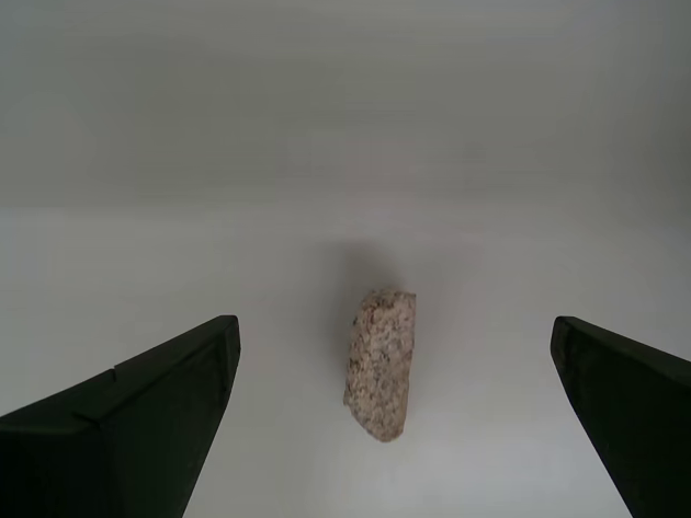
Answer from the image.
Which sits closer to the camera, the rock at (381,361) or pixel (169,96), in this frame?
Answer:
the rock at (381,361)
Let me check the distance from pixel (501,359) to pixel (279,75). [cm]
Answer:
17.0 cm
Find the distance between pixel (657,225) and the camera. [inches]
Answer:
8.1 in
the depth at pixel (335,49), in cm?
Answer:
19.4 cm
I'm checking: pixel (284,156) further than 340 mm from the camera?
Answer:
no
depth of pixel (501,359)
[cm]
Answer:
20.5 cm
